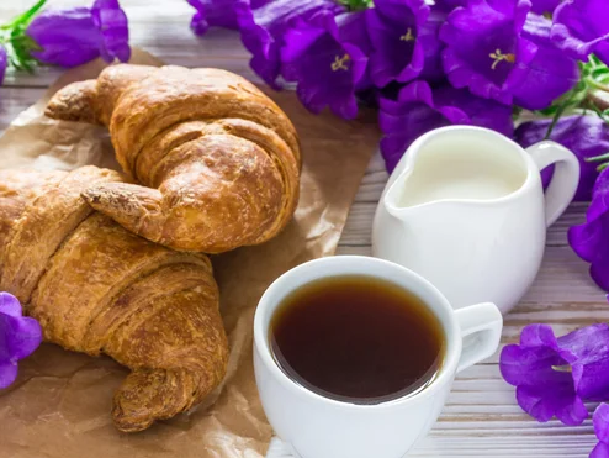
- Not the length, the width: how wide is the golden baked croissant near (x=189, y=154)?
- Approx. 8.4 centimeters.
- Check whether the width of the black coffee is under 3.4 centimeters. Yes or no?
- No.
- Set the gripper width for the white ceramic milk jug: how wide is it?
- Approx. 8.7 centimeters.
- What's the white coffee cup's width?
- Approx. 8.4 centimeters.
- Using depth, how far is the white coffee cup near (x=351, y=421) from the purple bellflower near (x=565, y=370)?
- Approx. 12.2 centimeters.
